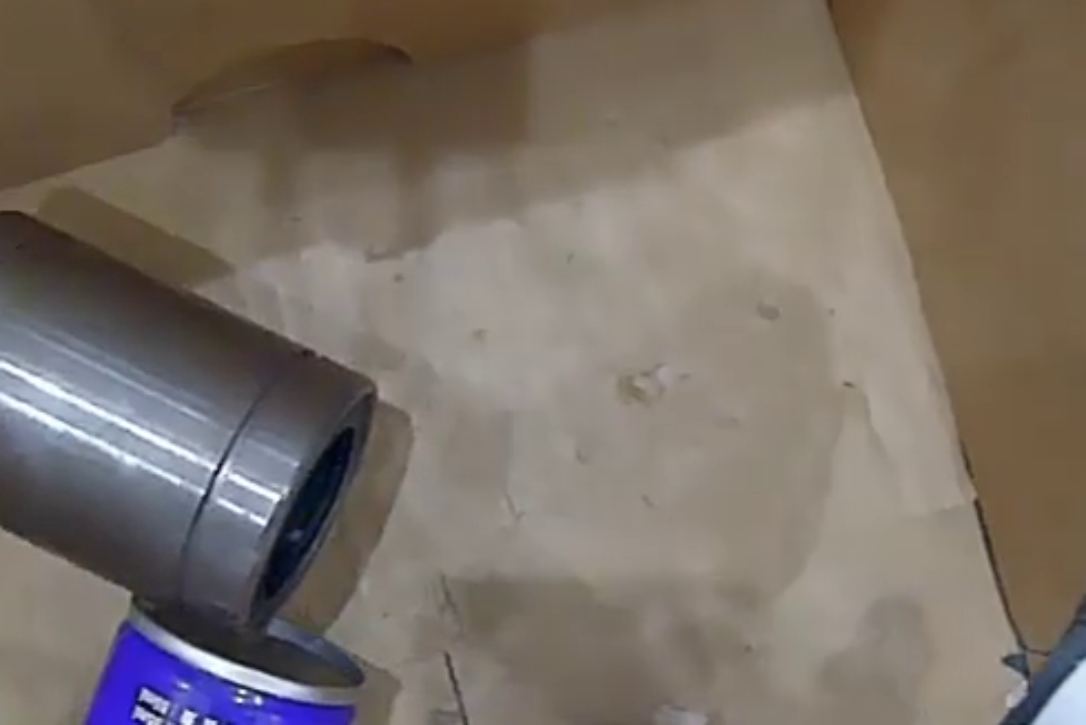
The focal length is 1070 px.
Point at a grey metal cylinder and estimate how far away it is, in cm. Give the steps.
Location: (147, 435)
Edge pixels: (47, 547), (170, 286)
Size in the image = √((170 - 47)² + (547 - 286)²) = 289 px
Actual size ≈ 4.6 cm
Distance = focal length · actual size / size in the image = 1070 · 4.6 / 289 = 17.0 cm
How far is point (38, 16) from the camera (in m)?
0.157
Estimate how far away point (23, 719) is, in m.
0.217
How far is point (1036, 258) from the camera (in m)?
0.161
